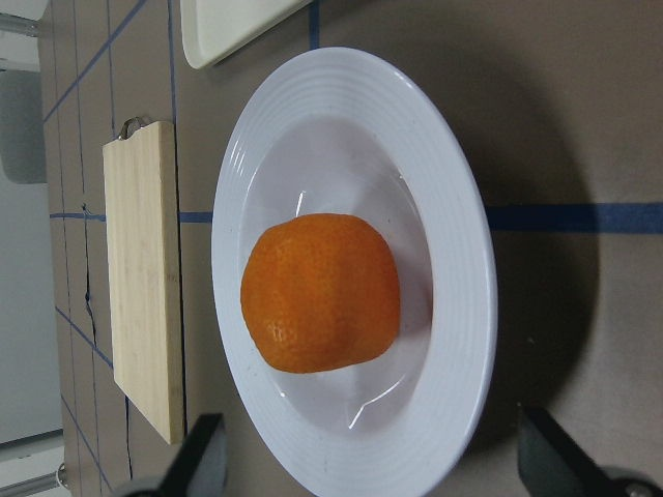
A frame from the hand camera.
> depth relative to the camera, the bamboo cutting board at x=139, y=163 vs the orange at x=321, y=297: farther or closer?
Farther.
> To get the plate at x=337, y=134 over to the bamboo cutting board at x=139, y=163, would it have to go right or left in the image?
Left.
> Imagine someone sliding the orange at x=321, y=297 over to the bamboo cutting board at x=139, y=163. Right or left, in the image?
Left.
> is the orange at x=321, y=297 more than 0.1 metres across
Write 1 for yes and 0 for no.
0
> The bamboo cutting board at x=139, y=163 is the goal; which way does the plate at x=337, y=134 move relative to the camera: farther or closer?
Farther.
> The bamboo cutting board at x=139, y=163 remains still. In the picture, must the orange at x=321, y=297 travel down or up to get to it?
Up.
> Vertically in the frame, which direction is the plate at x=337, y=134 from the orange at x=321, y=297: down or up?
Up.
